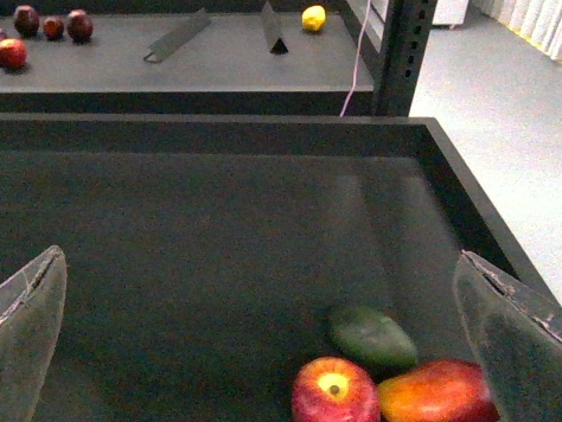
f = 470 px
To be level with the red-orange mango-like fruit, the gripper must still advance 18.7 centimetres.
In this image, the red-orange mango-like fruit sits on the gripper's right.
The horizontal offset in the image from the tool tip to the apple is 9.3 centimetres right.
